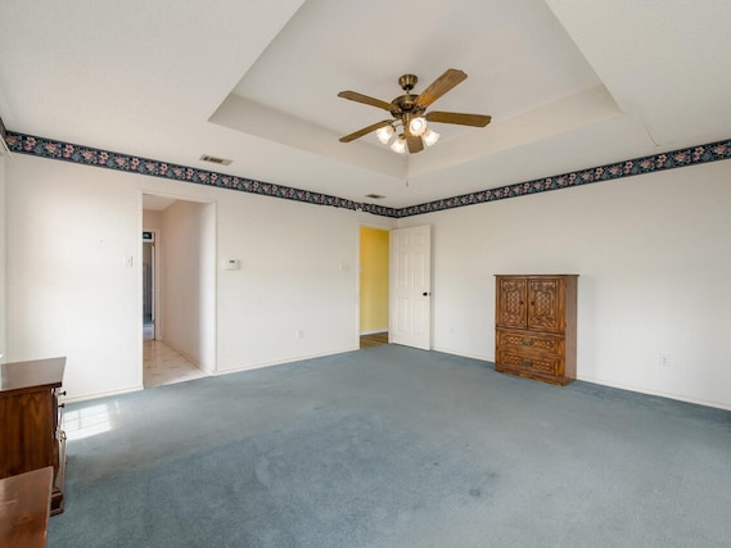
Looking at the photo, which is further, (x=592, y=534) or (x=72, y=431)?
(x=72, y=431)

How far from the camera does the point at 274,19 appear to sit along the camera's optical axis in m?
1.76

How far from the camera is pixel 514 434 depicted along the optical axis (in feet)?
9.12

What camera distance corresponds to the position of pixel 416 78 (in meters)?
2.61

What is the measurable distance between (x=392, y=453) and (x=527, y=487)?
835 mm

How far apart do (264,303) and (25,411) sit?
2.98 metres

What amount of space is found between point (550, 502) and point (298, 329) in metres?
3.68

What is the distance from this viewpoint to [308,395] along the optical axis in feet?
11.7

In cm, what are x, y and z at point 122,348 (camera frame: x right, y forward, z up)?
(-249, 357, -76)

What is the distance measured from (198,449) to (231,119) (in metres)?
2.57

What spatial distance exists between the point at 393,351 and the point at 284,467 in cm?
357

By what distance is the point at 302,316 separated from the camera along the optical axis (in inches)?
200

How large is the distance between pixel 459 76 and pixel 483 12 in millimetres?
397

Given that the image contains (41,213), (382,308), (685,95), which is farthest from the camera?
(382,308)

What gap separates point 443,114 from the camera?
2.48 metres

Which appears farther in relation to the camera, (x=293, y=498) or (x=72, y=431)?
(x=72, y=431)

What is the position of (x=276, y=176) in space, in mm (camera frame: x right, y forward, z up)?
(-1096, 4346, 1201)

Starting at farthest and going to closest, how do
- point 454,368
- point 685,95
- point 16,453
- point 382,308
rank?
1. point 382,308
2. point 454,368
3. point 685,95
4. point 16,453

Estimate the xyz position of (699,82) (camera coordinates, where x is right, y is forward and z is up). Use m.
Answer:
(2.12, 2.32, 1.21)

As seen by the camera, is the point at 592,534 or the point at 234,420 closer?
the point at 592,534

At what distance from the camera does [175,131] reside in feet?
9.91

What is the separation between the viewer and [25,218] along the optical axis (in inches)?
122

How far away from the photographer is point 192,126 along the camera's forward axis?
2923 millimetres
